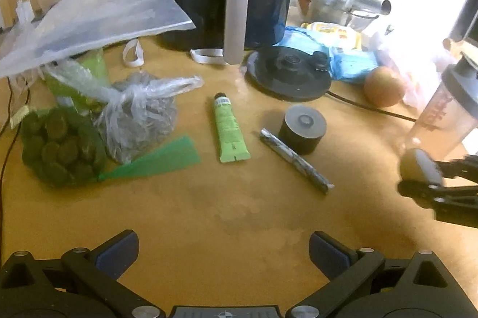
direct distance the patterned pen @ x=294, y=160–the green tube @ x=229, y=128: 8.7 centimetres
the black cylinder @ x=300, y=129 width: 5.1 centimetres
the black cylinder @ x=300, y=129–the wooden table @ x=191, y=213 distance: 15.8 centimetres
